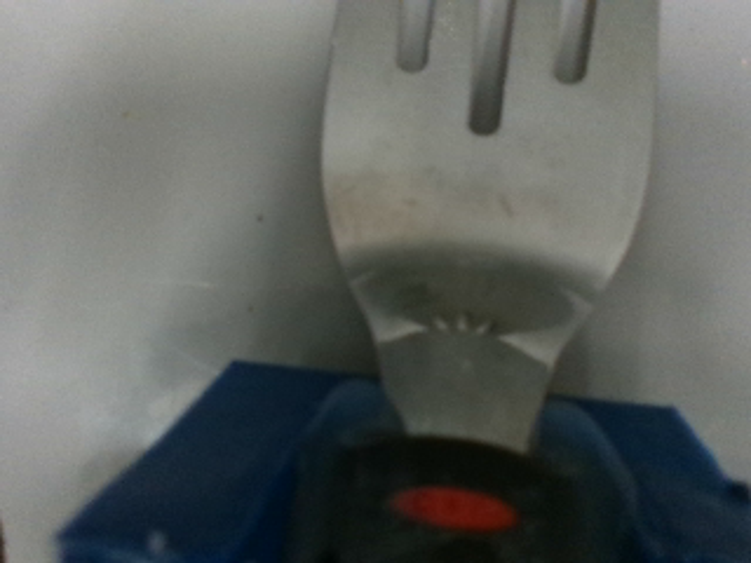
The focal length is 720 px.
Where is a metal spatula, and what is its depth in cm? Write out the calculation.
Location: (482, 240)
Edges: (332, 225), (632, 225)
Size in pixels = 632 - 332 = 300 px
Physical size ≈ 3.8 cm
Depth = focal length × physical size / size in pixels = 720 × 3.8 / 300 = 9.1 cm
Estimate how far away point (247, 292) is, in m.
0.095
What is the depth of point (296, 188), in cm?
9.7
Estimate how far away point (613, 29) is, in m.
0.094
